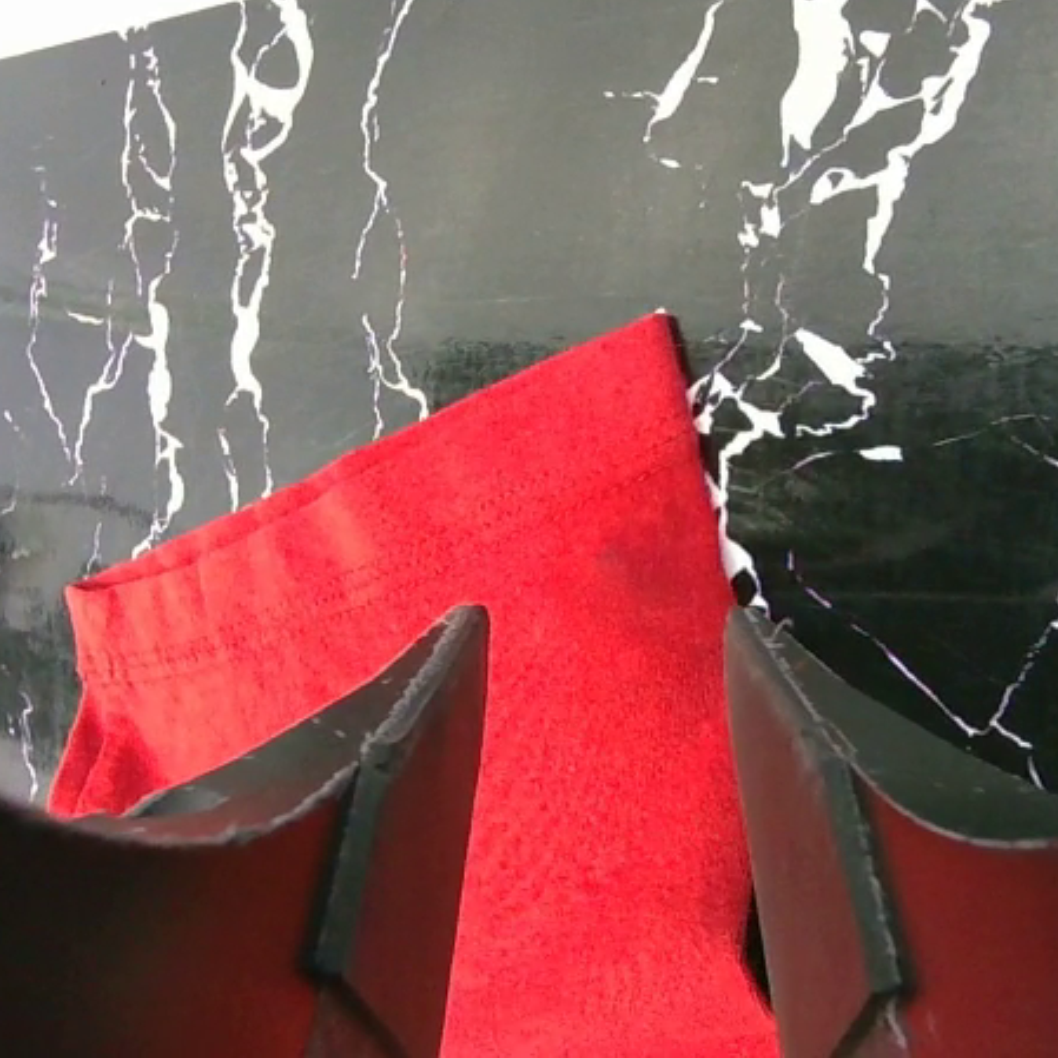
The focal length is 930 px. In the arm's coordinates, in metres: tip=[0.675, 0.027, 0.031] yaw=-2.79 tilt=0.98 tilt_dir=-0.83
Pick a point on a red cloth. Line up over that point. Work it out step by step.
Red cloth: at (545, 503)
Where the gripper would land: (643, 613)
Gap right in the image ≈ -0.019 m
Gap up in the image ≈ 0.020 m
Image right, in the arm's axes = (cos(yaw), sin(yaw)) = (cos(-2.79), sin(-2.79)) = (-0.939, -0.344)
Image up, in the arm's axes = (-sin(yaw), cos(yaw)) = (0.344, -0.939)
Move = gap right × image right + gap up × image up = -0.019 × (-0.939, -0.344) + 0.020 × (0.344, -0.939) = (0.025, -0.012) m
Goal = tip + move = (0.675, 0.027) + (0.025, -0.012) = (0.700, 0.015) m
Length of the move = √(0.025² + (-0.012)²) = 0.028 m
Lined up already (within 0.02 m)? 0.028 ≥ 0.02, so no
